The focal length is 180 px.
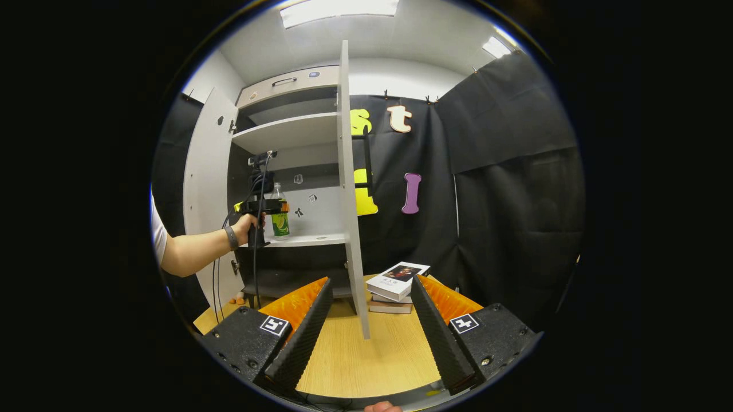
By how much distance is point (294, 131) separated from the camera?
477 millimetres

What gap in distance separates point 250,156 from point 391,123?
2.957ft

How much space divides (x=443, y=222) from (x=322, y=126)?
1.012 metres

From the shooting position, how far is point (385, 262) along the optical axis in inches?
42.53

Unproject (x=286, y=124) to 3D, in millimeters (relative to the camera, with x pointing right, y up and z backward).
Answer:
(-249, 336, -408)

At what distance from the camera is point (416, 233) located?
1.109 m

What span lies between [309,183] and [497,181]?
990 millimetres

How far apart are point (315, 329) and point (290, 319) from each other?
0.068ft

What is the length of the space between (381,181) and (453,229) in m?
0.651

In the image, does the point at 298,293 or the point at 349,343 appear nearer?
the point at 298,293

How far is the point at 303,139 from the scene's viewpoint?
1.872 feet

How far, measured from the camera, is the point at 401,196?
105.9 cm

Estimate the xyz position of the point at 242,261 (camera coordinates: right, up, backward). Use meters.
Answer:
(-0.479, -0.183, -0.510)

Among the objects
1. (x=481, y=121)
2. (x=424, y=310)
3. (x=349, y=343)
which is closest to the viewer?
(x=424, y=310)

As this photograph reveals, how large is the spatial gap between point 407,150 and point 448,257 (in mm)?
910

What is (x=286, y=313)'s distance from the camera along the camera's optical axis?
8.4 centimetres

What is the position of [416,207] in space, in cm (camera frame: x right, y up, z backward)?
(32.0, 9.0, -108.7)

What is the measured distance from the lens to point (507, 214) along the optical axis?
2.321ft

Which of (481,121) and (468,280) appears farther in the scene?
(468,280)

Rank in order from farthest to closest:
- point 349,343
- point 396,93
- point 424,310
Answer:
point 396,93 > point 349,343 > point 424,310

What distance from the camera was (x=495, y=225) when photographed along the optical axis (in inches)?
31.56

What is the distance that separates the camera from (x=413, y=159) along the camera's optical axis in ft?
3.422

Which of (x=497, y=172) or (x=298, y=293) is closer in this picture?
(x=298, y=293)
